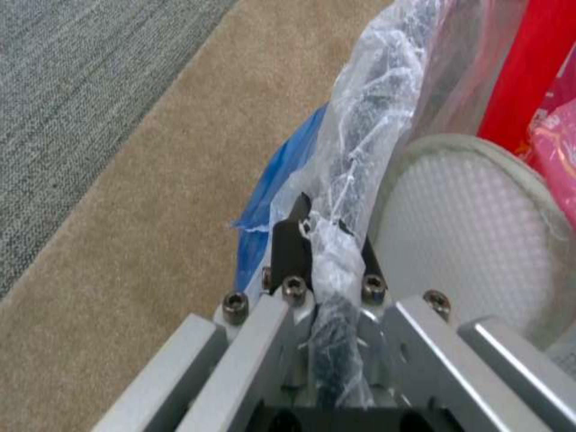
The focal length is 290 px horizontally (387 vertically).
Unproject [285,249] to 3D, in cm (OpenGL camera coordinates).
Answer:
(-0.1, -0.9, -11.2)

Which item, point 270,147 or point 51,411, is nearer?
point 51,411

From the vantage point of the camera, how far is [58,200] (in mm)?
362

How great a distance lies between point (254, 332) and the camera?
0.250ft

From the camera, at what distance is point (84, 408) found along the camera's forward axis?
0.294 metres

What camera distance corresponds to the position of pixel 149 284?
351 millimetres

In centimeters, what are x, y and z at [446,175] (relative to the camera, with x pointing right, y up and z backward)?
(7.5, 1.5, -13.9)

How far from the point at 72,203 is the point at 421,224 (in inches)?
15.85

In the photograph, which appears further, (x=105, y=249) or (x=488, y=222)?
(x=105, y=249)

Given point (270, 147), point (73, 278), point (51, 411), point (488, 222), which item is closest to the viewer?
point (488, 222)

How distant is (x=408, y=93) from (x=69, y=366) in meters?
0.369

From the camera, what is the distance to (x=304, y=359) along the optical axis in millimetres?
98

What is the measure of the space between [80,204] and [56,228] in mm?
32

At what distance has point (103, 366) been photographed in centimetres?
31.1

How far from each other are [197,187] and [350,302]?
1.167 ft

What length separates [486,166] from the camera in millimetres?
128

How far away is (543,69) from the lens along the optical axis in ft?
0.355

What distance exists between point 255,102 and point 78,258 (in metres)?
0.308

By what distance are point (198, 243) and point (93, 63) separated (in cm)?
27.9

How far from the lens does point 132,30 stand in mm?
489

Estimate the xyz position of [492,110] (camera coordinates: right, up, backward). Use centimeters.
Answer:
(9.1, 3.6, -13.0)

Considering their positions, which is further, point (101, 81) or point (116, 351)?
point (101, 81)

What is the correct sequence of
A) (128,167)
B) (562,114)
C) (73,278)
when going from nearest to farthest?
(562,114) < (73,278) < (128,167)
